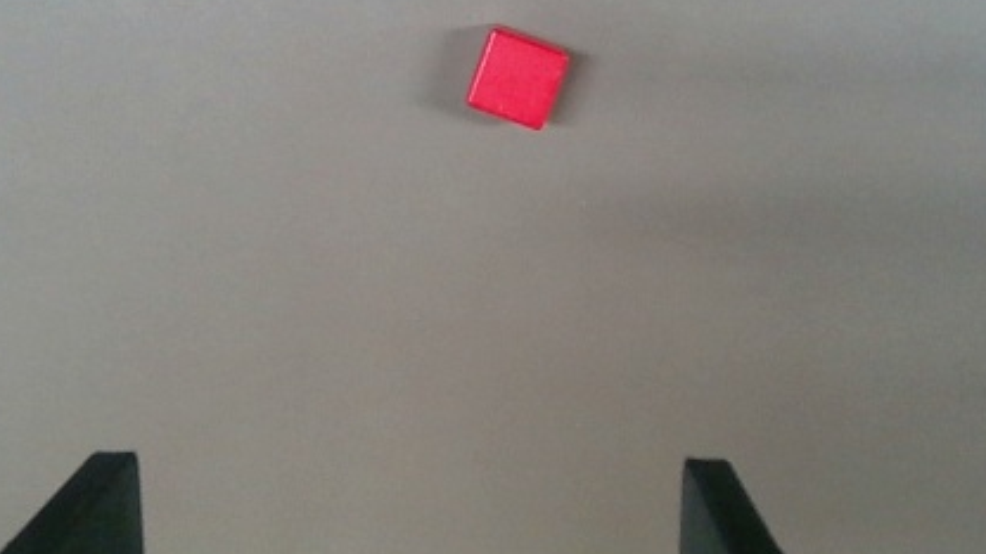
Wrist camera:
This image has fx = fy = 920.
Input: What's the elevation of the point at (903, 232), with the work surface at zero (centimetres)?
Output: 0.0
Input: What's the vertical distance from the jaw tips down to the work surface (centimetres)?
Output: 46.1
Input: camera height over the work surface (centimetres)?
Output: 60.7
